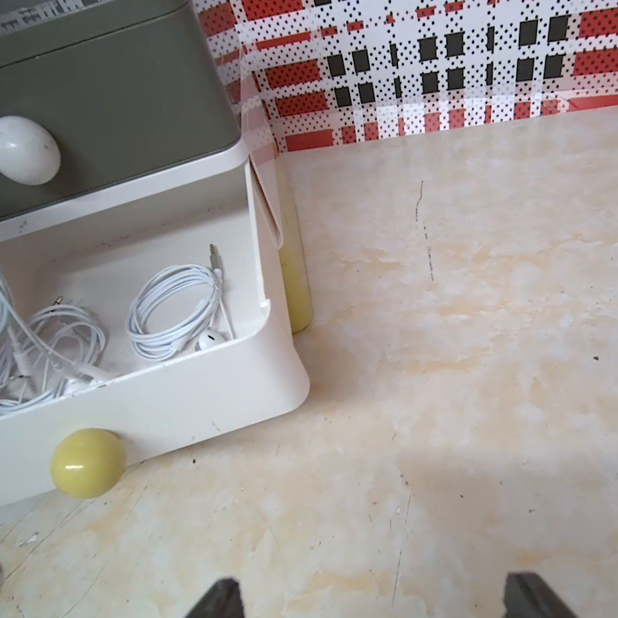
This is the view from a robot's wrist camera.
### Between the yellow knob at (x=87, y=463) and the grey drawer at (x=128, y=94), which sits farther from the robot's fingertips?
The grey drawer.

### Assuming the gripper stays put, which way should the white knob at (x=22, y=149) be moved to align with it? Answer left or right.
Right.

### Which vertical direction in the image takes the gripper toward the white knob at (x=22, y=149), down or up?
Up.

